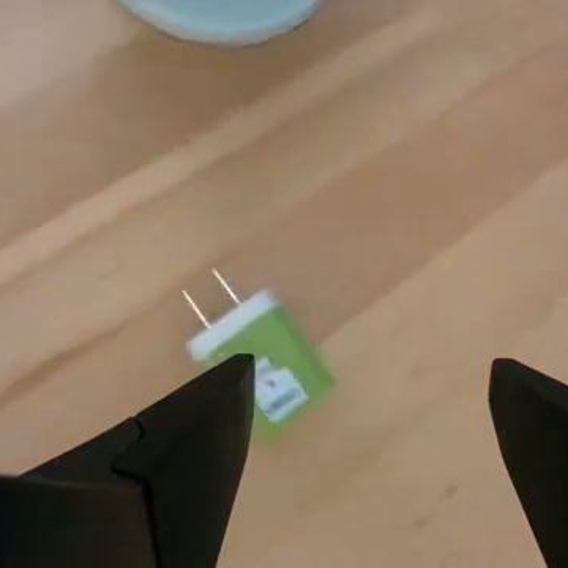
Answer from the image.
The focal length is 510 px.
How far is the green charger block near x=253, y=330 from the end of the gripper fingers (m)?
0.056 m
